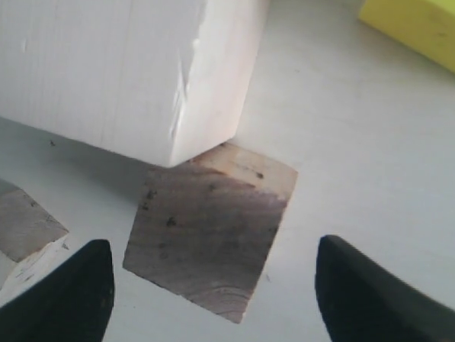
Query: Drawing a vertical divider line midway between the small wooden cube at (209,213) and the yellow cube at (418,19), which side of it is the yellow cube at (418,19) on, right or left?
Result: right
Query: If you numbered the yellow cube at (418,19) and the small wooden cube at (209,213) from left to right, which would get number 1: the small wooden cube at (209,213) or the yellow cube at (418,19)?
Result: the small wooden cube
